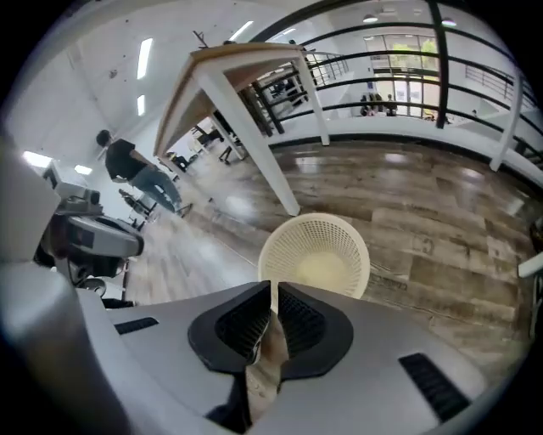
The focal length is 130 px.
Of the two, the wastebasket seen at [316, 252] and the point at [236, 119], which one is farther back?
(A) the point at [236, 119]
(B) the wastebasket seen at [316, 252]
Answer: B
